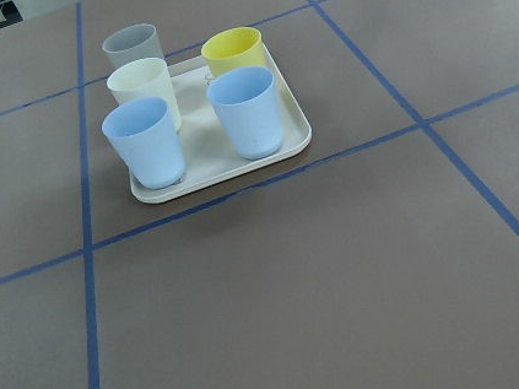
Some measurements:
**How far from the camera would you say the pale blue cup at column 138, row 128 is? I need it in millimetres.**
654 millimetres

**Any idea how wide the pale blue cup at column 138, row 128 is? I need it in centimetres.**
6.4 centimetres

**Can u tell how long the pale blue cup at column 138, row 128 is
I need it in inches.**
4.0 inches

